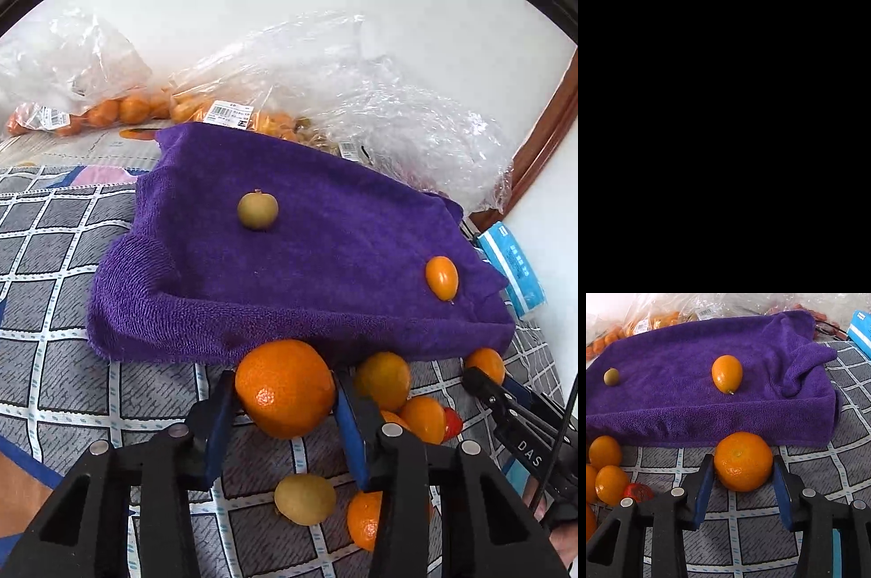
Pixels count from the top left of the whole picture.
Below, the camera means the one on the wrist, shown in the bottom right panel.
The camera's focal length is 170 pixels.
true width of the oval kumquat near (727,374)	32 mm
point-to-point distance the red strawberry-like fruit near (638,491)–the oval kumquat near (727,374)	127 mm
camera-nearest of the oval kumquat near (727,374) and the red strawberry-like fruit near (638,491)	the red strawberry-like fruit
